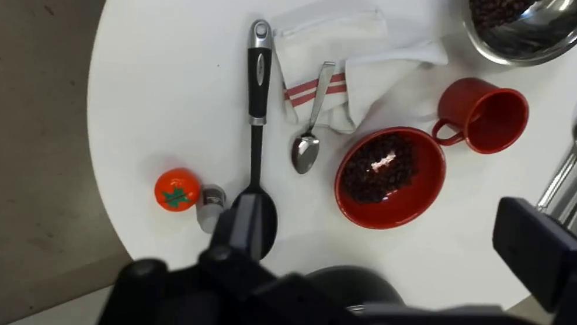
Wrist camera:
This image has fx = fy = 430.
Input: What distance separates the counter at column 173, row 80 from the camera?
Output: 54.5 cm
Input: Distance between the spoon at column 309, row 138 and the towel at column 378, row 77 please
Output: 12.2 cm
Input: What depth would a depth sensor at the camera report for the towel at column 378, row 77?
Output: 52.8 cm
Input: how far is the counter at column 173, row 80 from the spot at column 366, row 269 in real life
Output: 43.5 cm
